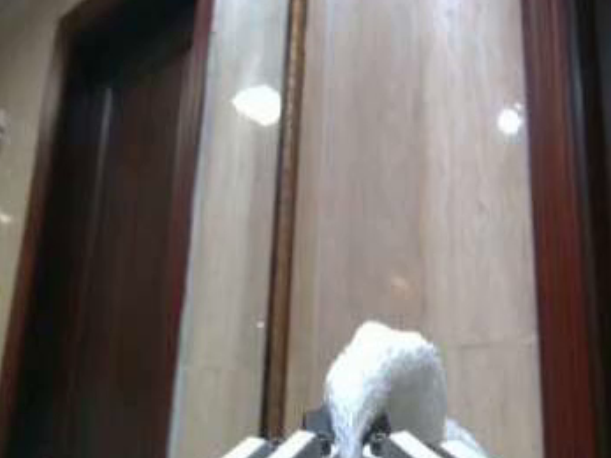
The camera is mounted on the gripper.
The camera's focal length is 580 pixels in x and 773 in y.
1. Report the depth value at the point at <552, 110>. [centimeters] Use a full sentence.
The point at <552, 110> is at a depth of 79.4 cm.
2. Report the depth value at the point at <566, 427>. [centimeters] Use a full sentence.
The point at <566, 427> is at a depth of 69.5 cm.
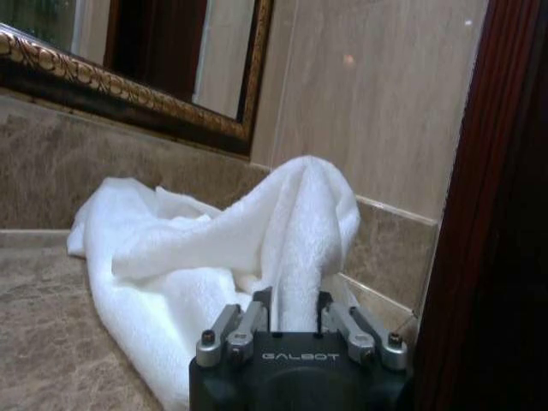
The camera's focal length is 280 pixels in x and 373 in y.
3. Report the depth value at the towel at <256, 248>. [centimeters] Use a full sentence.
The towel at <256, 248> is at a depth of 24.2 cm.
4. Report the depth value at the point at <192, 243>. [centimeters] Use a full sentence.
The point at <192, 243> is at a depth of 23.9 cm.
